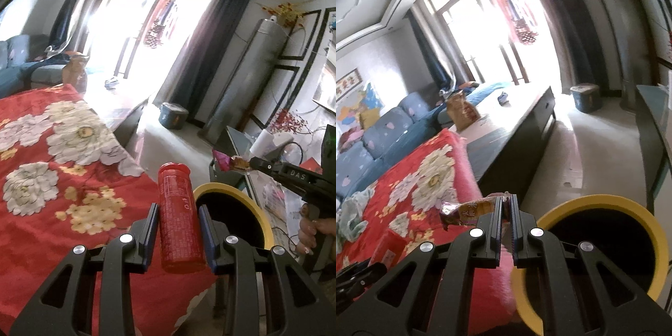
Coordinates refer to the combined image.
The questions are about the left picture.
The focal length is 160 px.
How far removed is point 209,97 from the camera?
6.063 feet

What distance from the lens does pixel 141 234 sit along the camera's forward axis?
8.5 cm

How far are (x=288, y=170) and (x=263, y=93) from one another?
6.008 ft

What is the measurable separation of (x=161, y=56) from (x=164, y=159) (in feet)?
6.744

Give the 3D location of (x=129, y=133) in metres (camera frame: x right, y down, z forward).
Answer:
(-0.294, -0.262, 1.152)

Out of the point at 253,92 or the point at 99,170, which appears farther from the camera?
the point at 253,92

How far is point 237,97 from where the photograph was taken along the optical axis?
1.497m

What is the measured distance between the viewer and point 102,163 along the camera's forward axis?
0.870 ft

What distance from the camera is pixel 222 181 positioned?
100.5cm

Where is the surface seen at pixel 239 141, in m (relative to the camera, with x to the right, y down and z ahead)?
(0.522, -0.194, 1.068)

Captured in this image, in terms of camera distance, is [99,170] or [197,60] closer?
[99,170]

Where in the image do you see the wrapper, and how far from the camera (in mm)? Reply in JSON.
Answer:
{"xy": [228, 161], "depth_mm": 203}

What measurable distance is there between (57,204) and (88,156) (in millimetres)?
112

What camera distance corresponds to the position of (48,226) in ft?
0.488

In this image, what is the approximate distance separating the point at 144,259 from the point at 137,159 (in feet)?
3.883

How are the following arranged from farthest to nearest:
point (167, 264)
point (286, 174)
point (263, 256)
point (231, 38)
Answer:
point (231, 38), point (286, 174), point (167, 264), point (263, 256)

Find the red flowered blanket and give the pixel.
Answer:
(25, 206)

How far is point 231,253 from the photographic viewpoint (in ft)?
0.221

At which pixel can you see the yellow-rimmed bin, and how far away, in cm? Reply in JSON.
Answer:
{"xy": [235, 196], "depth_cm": 44.2}

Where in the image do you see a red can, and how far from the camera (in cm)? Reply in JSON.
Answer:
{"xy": [178, 220], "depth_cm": 10.2}

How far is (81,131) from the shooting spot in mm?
298
